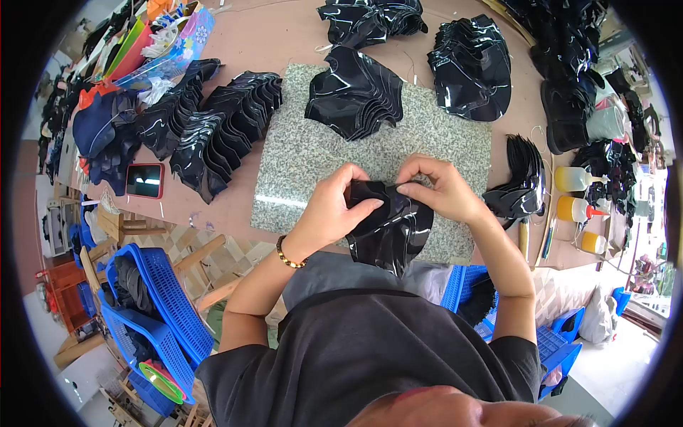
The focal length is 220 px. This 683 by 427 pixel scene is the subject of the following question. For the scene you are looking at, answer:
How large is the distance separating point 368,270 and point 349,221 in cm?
13.6

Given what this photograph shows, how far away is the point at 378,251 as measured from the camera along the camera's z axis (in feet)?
1.072

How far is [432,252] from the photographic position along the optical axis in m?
0.349

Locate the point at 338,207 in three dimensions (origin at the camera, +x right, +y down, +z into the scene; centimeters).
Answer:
(-1.0, -0.9, 26.4)

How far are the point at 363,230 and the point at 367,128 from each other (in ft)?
0.505

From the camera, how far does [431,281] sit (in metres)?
0.397

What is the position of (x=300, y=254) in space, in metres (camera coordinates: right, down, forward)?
(-0.060, 0.052, 0.275)

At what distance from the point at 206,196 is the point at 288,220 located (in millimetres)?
169

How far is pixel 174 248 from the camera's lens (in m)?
0.995

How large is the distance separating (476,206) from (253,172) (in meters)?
0.354

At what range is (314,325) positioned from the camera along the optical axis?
226mm

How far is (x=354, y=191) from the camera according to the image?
0.294 meters

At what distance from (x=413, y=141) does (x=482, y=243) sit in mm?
194

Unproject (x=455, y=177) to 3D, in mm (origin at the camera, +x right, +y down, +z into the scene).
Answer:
(133, -45, 242)

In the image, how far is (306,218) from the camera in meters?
0.270

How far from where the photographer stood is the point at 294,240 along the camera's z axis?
27.1 centimetres

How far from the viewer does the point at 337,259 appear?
0.397 metres
